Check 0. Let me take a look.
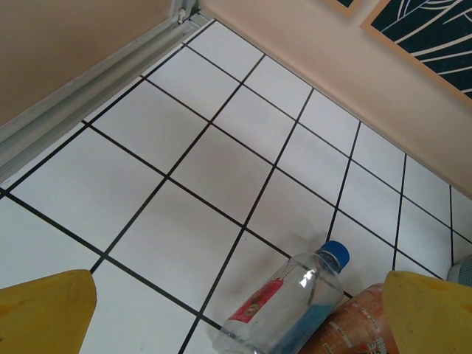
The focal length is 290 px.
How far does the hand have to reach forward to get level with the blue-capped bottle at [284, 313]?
Along the gripper's pointing direction, the blue-capped bottle at [284, 313] lies ahead of the fingertips by 10.2 cm.
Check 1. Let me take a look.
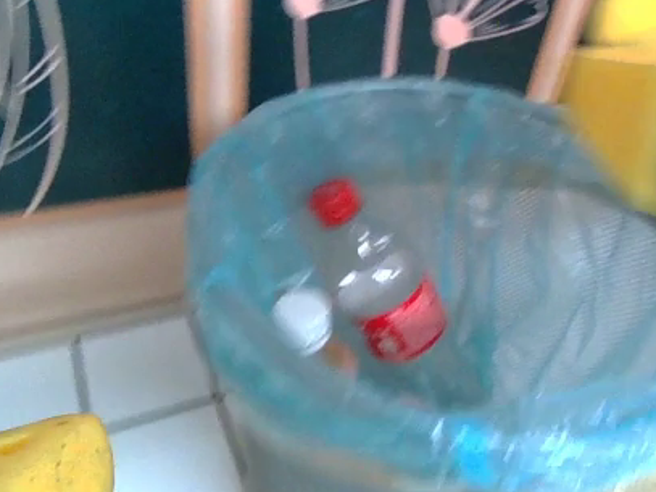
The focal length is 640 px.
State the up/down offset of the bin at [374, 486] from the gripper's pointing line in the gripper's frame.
Viewed through the wrist-mounted camera, the bin at [374, 486] is displaced vertically from the gripper's boresight by 14.3 cm down.
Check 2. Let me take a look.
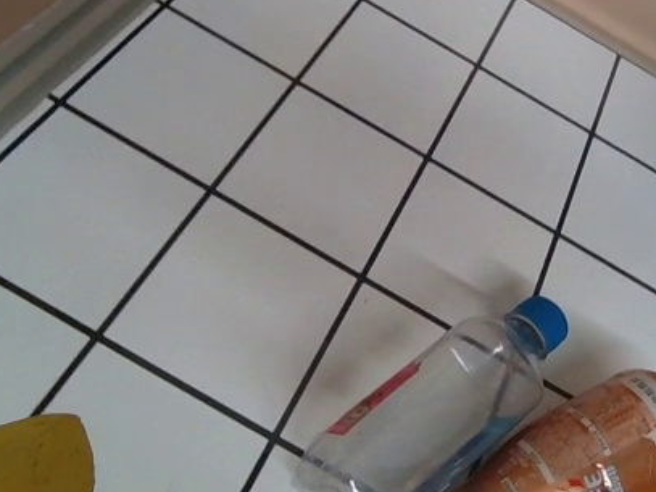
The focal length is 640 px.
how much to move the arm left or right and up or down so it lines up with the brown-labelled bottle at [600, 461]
The gripper is lined up with the brown-labelled bottle at [600, 461] once it moves 9.6 cm to the right and 16.0 cm down.
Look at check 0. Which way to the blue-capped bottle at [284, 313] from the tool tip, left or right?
The blue-capped bottle at [284, 313] is positioned to the gripper's right.
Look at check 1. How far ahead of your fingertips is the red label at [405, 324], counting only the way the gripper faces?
The along-axis distance from the fingertips to the red label at [405, 324] works out to 28.1 cm.
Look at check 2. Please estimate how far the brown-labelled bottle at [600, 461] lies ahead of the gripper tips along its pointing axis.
The forward offset of the brown-labelled bottle at [600, 461] from the gripper's fingertips along the approach axis is 14.3 cm.
